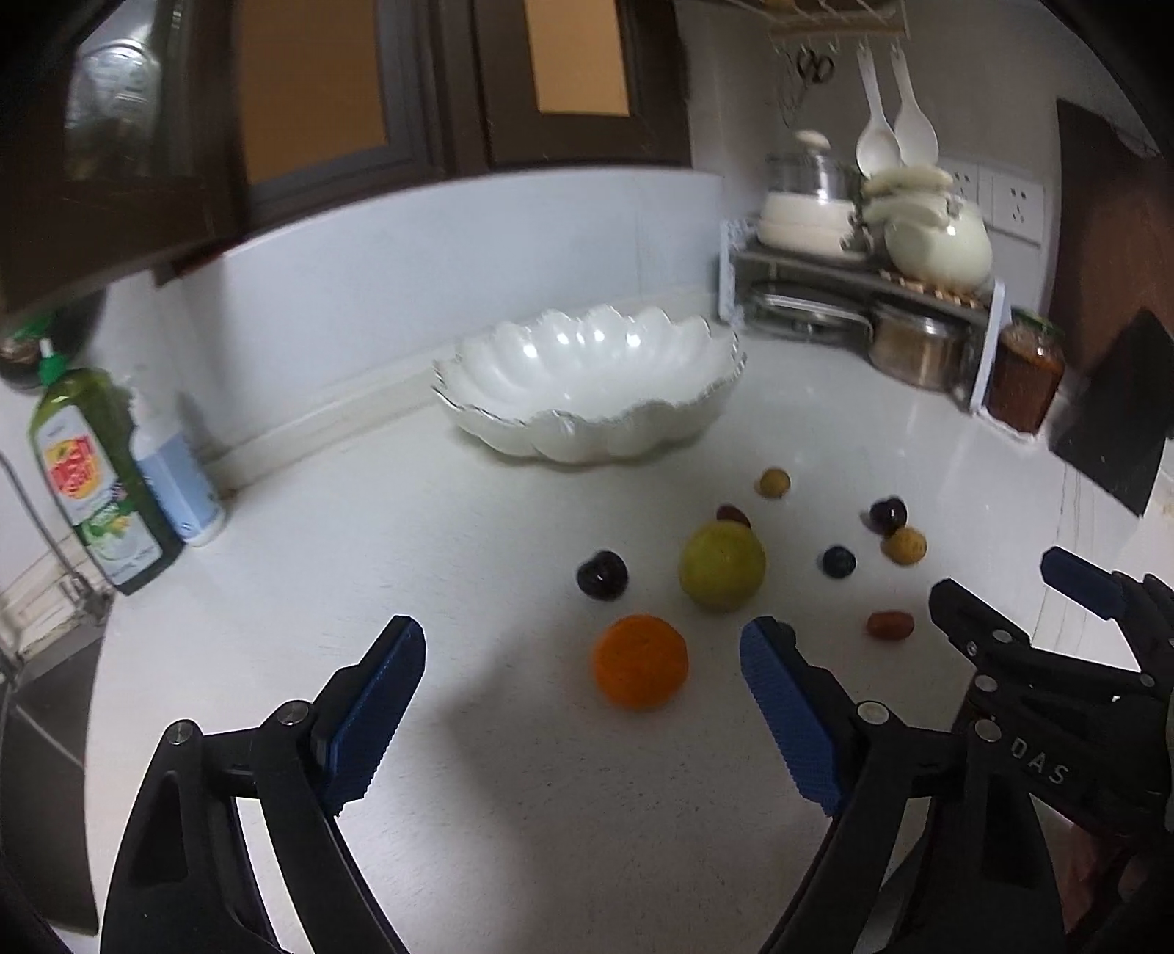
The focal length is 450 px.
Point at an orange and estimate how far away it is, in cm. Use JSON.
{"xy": [640, 661], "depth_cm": 18.9}
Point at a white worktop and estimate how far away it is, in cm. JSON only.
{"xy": [514, 808], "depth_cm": 16.4}
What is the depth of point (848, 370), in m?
0.496
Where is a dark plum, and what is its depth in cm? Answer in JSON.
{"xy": [602, 575], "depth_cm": 24.7}
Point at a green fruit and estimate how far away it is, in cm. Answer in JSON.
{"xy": [721, 566], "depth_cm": 22.2}
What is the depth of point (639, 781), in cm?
17.0
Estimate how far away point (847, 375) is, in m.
0.485
